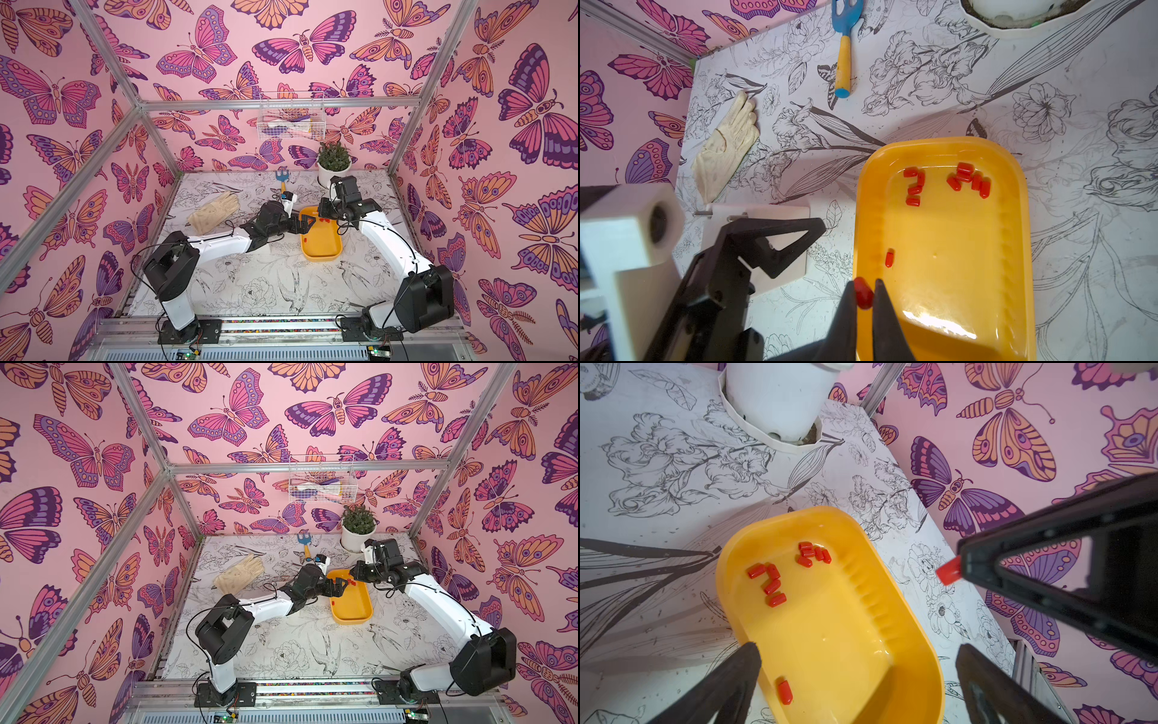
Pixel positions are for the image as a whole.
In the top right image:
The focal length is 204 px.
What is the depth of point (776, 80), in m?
0.44
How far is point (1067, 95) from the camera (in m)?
0.22
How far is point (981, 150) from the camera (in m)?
0.20
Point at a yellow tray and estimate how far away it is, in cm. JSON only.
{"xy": [1019, 219], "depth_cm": 17.7}
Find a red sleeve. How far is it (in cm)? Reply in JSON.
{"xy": [862, 294], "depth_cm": 8.5}
